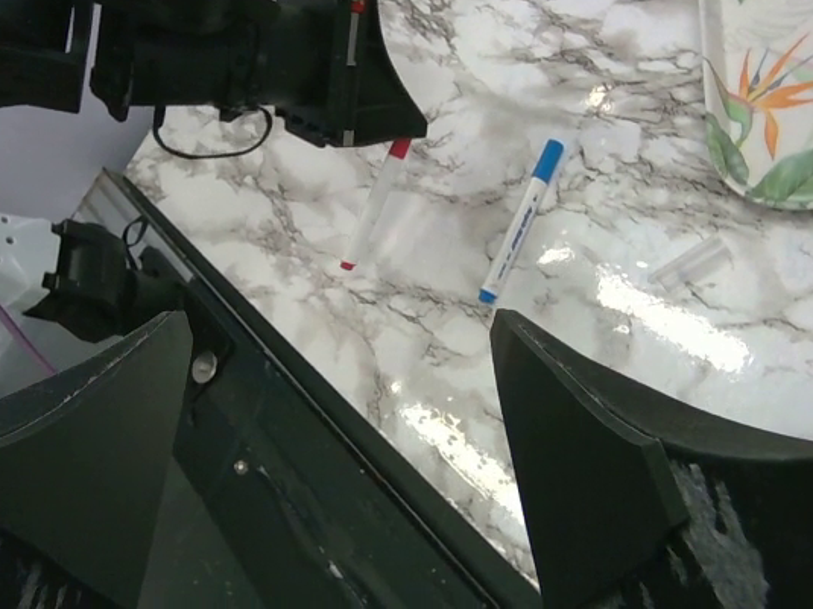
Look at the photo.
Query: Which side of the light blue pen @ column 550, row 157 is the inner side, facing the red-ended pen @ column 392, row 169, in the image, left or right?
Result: left
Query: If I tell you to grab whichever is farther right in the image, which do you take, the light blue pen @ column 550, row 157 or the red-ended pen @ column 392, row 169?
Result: the light blue pen
